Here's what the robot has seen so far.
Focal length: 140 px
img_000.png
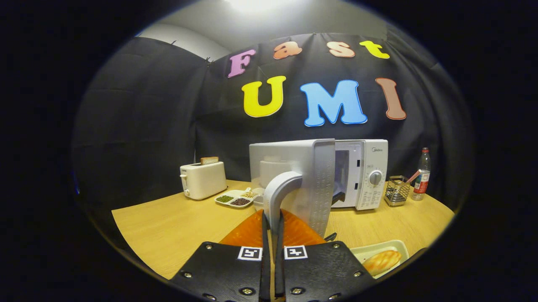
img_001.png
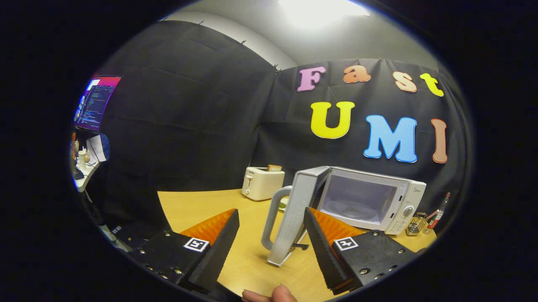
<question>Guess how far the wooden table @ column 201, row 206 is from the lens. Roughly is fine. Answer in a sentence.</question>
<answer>Looking through the camera, the wooden table @ column 201, row 206 is about 442 mm away.</answer>
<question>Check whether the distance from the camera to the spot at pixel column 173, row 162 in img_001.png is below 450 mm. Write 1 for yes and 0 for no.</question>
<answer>0</answer>
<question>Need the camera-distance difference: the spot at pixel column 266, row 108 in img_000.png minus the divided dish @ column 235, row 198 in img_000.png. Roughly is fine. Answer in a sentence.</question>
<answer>The depth gap between the divided dish @ column 235, row 198 in img_000.png and the farther spot at pixel column 266, row 108 in img_000.png is 269 mm.</answer>
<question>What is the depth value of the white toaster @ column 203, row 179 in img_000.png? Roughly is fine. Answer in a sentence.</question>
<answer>The camera depth at the white toaster @ column 203, row 179 in img_000.png is 528 mm.</answer>
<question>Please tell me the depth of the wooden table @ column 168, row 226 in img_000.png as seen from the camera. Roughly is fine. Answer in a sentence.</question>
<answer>The distance from the camera to the wooden table @ column 168, row 226 in img_000.png is 267 mm.</answer>
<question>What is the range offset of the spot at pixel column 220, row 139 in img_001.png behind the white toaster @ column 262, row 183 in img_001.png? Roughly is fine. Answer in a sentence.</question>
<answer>Relative to the white toaster @ column 262, row 183 in img_001.png, the spot at pixel column 220, row 139 in img_001.png is further back by 314 mm.</answer>
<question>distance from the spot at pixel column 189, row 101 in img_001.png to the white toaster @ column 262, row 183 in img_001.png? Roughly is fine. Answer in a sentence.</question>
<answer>The 3D distance between the spot at pixel column 189, row 101 in img_001.png and the white toaster @ column 262, row 183 in img_001.png comes to 749 mm.</answer>
